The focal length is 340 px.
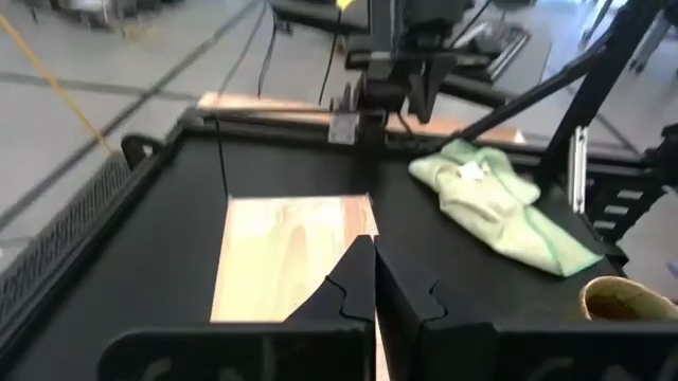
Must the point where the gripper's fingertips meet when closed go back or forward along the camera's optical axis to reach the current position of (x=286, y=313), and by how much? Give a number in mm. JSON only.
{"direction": "forward", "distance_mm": 245}

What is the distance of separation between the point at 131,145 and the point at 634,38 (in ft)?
2.741

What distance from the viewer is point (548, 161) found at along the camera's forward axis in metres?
0.680

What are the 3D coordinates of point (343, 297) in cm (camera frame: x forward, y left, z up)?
(6.6, 0.0, -2.0)

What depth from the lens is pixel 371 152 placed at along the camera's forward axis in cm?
67.7

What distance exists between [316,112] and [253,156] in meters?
0.201

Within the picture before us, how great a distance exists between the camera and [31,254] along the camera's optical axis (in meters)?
0.489

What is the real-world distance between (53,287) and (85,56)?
11.713 feet

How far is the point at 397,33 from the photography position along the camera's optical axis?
0.394 meters

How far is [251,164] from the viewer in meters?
0.609

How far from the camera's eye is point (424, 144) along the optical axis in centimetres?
69.0

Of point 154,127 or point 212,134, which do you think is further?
point 154,127

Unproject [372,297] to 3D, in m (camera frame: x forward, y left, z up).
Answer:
(0.067, -0.006, -0.020)

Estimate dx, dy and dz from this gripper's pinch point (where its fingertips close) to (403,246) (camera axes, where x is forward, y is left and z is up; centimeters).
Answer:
(38.7, -7.8, -5.6)

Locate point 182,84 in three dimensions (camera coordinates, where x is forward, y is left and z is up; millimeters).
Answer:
(2811, 1312, 907)

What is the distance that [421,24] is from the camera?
1.263 feet

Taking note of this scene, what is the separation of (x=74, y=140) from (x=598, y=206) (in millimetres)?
2665

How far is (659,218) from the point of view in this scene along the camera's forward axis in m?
1.780

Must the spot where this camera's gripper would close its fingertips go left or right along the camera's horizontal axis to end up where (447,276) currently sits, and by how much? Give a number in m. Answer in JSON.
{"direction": "right", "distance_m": 0.132}

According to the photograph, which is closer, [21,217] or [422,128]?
[422,128]

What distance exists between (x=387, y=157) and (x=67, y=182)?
1.959m

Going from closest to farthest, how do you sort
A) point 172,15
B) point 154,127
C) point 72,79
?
1. point 154,127
2. point 72,79
3. point 172,15

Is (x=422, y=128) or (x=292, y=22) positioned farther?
(x=292, y=22)

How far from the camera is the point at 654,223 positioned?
5.700 feet

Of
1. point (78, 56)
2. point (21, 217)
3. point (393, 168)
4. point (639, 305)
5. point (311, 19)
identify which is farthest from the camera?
point (78, 56)

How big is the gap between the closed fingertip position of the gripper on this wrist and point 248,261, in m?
0.318

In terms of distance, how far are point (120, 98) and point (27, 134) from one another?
65.2 centimetres
